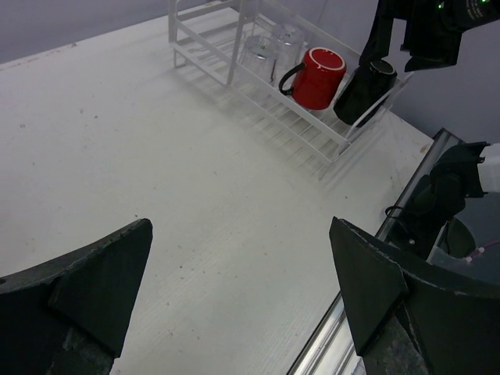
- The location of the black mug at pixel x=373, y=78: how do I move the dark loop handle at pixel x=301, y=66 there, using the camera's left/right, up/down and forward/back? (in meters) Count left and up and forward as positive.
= (-0.123, -0.032, -0.027)
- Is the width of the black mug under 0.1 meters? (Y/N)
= Y
